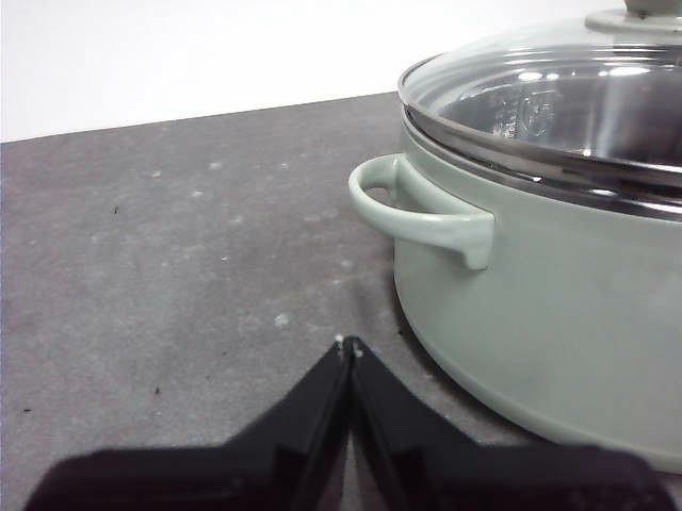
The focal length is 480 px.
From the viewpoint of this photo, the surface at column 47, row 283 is 38.3 centimeters away.
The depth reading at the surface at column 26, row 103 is 65.9 centimeters.
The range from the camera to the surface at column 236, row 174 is 53.8 centimeters.
